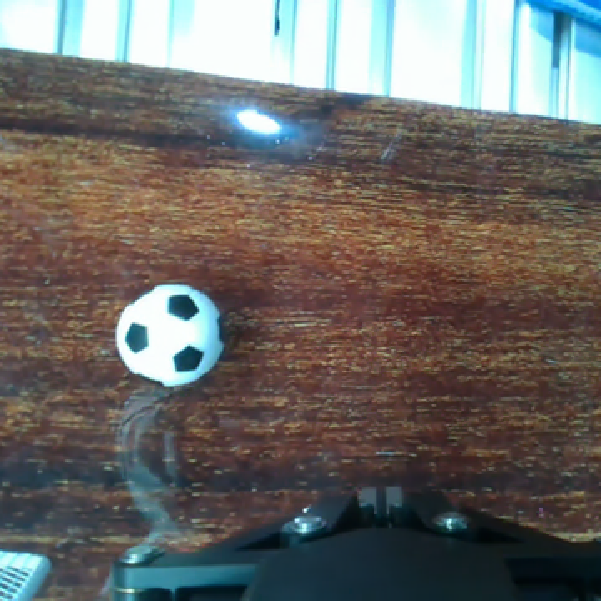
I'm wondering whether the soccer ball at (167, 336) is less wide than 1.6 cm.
no
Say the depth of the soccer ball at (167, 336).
approx. 0.249 m
